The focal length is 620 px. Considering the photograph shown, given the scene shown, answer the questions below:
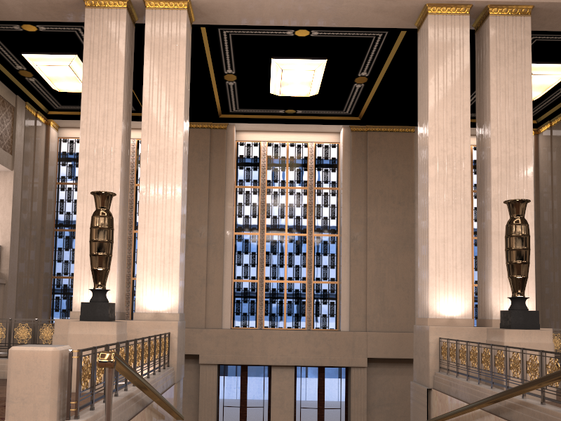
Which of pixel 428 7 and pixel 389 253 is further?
pixel 389 253

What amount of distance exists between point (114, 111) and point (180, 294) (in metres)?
3.23

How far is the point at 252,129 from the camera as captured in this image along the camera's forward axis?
17.9 meters

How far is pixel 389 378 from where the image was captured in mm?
16626

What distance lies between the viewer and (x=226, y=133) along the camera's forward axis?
57.0ft

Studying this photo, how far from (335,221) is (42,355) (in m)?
13.6

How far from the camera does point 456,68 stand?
35.1 feet

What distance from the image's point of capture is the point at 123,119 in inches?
410

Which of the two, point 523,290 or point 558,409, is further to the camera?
point 523,290

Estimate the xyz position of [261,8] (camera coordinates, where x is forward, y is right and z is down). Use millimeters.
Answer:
(11011, -340, -3459)

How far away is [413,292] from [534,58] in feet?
21.4

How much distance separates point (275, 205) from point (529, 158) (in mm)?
8401

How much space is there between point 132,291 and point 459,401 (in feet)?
36.6

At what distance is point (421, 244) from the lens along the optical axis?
1063 cm

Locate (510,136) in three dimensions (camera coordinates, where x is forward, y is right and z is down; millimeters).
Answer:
(10524, 3812, -1210)

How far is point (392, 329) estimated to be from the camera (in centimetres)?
1655

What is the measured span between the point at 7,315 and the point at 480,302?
10713 millimetres

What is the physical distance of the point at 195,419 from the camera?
1627cm

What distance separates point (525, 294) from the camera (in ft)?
33.1

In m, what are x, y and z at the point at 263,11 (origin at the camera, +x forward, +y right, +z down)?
(11.11, -0.31, -3.44)

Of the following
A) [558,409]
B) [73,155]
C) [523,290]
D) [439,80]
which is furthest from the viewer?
[73,155]

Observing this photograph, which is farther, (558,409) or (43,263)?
(43,263)

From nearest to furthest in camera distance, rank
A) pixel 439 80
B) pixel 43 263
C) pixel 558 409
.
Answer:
1. pixel 558 409
2. pixel 439 80
3. pixel 43 263
